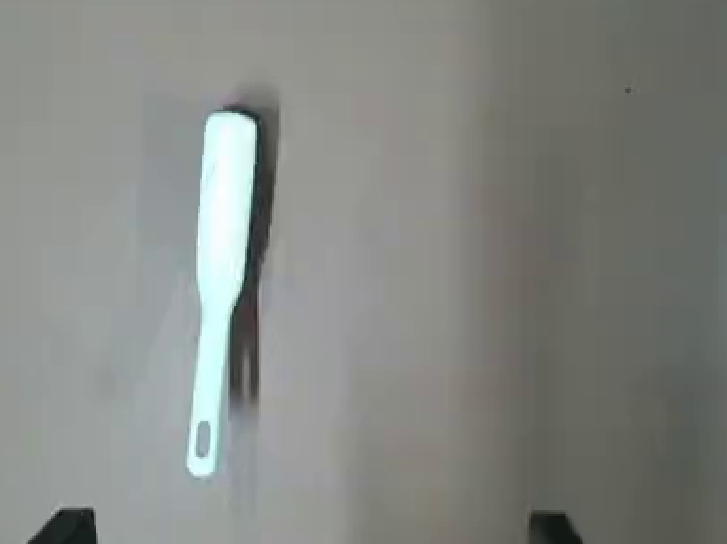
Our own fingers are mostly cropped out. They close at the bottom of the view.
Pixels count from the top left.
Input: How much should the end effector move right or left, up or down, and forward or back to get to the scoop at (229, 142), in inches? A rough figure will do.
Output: left: 4 inches, then up: 4 inches, then forward: 16 inches
